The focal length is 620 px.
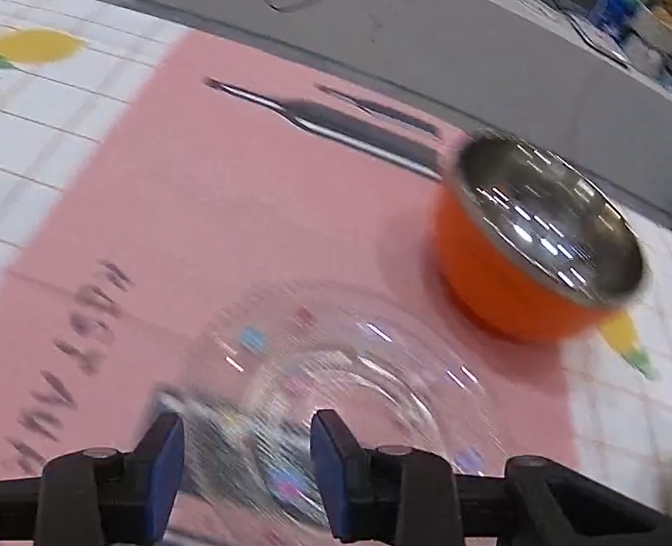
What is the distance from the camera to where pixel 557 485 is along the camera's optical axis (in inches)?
3.61

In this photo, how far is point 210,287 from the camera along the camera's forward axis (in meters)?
0.29

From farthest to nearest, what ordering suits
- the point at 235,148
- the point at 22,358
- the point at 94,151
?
the point at 235,148, the point at 94,151, the point at 22,358

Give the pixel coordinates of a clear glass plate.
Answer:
[333, 381]

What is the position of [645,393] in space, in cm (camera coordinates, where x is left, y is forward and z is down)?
(-20.5, 36.4, 7.7)

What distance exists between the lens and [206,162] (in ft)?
1.16

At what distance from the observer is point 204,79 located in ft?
1.36

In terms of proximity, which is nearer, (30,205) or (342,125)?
(30,205)

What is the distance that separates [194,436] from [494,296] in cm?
16.1

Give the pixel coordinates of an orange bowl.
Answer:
(533,255)

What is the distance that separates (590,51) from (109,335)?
147.4 cm

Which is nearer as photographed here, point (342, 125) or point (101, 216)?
point (101, 216)

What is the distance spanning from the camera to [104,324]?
0.830 ft

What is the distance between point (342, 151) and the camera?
0.41m

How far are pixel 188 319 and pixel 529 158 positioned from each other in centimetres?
22.2

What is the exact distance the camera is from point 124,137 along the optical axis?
1.123ft

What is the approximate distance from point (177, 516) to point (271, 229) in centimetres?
16.9

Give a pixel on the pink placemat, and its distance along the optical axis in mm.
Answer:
[84, 222], 287 mm

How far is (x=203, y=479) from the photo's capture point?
223 mm

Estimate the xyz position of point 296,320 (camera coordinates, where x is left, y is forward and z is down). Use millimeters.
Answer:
(19, 295, 23)
